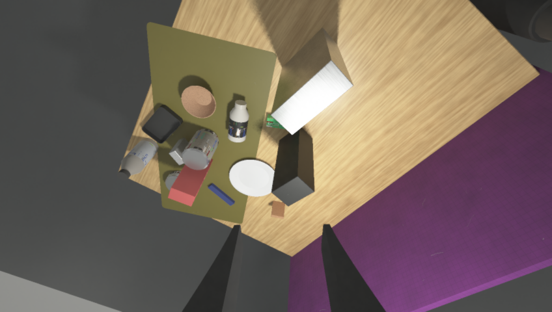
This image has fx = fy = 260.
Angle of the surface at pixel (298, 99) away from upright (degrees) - 90°
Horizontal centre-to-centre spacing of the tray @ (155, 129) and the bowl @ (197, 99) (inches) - 6.4 in
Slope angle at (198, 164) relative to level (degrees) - 0°
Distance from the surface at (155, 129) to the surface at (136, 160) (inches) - 4.5 in
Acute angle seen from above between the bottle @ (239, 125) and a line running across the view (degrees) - 79°
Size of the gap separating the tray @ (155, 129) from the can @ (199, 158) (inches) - 1.8 in
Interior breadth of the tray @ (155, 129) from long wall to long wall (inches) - 2.7 in
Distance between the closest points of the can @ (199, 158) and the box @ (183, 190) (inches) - 1.2 in
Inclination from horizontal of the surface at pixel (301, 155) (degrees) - 90°
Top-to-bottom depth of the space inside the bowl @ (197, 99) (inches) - 1.3 in
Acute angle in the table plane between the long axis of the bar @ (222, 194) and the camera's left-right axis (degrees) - 50°
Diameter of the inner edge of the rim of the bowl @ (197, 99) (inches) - 3.5 in
